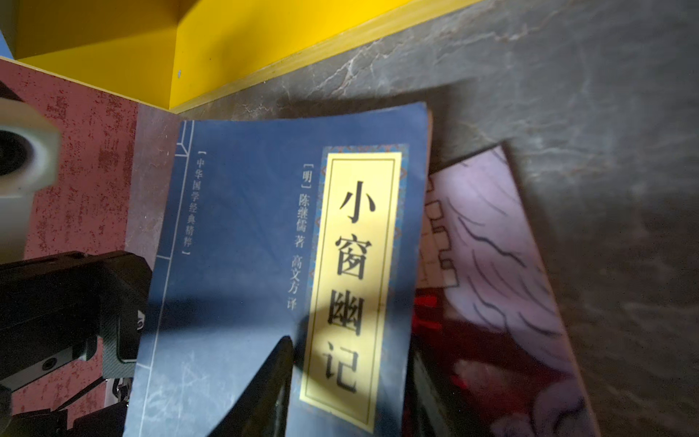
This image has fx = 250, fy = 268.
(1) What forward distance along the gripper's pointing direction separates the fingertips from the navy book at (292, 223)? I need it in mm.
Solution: The navy book at (292, 223): 28 millimetres.
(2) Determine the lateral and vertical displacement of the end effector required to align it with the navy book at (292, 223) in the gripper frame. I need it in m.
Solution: The in-plane displacement from the gripper axis to the navy book at (292, 223) amounts to 0.021 metres left and 0.037 metres up.
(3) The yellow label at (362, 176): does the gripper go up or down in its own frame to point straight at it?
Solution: To aim directly at the yellow label at (362, 176), the end effector must shift, in its own frame, up.
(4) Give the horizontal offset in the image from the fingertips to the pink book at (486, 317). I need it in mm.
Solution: 46 millimetres right to line up with the pink book at (486, 317).
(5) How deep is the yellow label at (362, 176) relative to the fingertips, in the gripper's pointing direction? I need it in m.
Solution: Estimated 0.025 metres.
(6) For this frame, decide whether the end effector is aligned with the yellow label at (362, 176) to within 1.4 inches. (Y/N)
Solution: N
